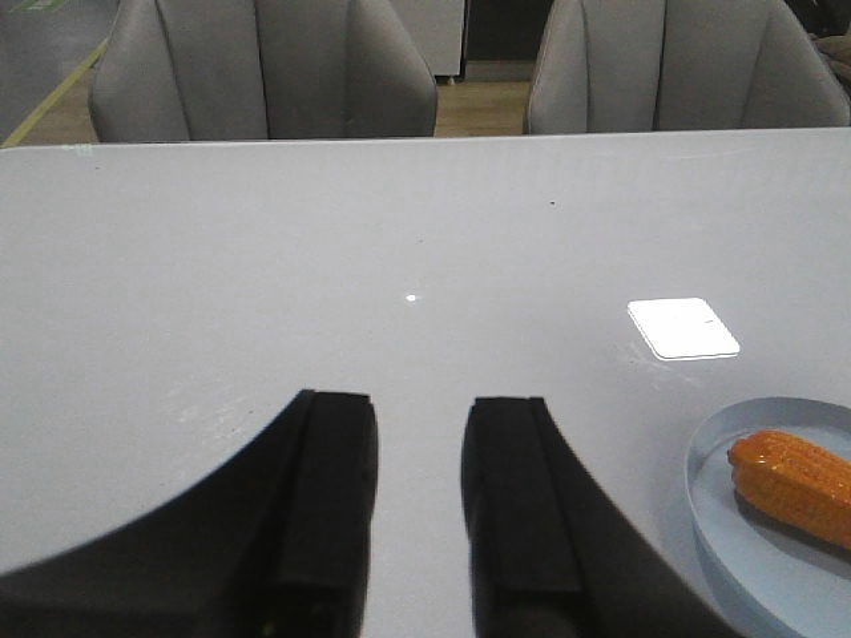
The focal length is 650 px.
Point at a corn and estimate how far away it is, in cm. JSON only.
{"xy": [795, 481], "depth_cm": 35.8}
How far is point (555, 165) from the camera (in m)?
0.78
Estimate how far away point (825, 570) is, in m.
0.35
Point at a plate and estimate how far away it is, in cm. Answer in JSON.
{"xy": [793, 577], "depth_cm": 35.1}
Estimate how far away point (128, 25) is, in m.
0.92
